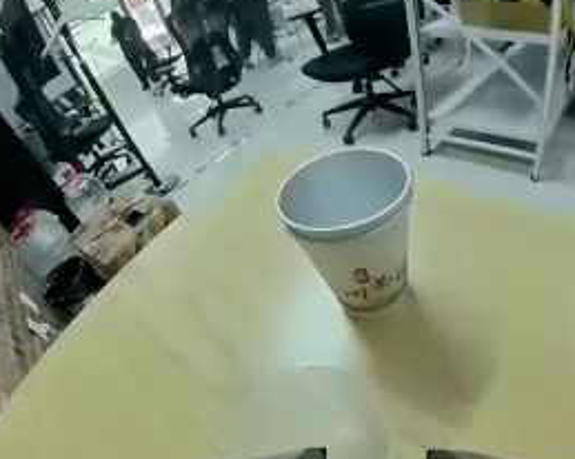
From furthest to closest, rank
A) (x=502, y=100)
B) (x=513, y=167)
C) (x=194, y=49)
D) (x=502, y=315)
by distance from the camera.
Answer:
1. (x=194, y=49)
2. (x=502, y=100)
3. (x=513, y=167)
4. (x=502, y=315)

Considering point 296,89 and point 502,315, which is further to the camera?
point 296,89

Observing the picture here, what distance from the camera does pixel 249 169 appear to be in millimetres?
442

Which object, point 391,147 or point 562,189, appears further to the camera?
point 391,147

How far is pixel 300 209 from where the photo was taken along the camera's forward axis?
0.683 feet

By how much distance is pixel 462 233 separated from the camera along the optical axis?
245 mm

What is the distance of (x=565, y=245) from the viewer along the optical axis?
200 mm

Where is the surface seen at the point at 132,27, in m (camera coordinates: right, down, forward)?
(-1.952, -2.469, 3.896)

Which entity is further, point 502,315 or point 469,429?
point 502,315

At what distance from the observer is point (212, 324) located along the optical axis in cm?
27.3

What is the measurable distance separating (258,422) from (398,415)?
91 mm

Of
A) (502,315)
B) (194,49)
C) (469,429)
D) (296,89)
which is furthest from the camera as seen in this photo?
(296,89)

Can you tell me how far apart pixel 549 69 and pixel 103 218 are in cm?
207.8

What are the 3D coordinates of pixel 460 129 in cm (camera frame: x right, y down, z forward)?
(84.3, -53.7, 154.1)

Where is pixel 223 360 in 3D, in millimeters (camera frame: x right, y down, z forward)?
(-51, 96, 243)

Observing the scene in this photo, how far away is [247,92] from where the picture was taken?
3.39m

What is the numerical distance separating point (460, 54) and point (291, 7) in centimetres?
260.7

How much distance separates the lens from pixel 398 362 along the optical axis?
18.9 centimetres

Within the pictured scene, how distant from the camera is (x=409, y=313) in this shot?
0.21 metres

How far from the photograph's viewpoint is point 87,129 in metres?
2.54

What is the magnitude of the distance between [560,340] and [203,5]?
2841 millimetres

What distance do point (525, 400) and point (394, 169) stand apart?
0.16m

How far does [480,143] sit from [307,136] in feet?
3.67
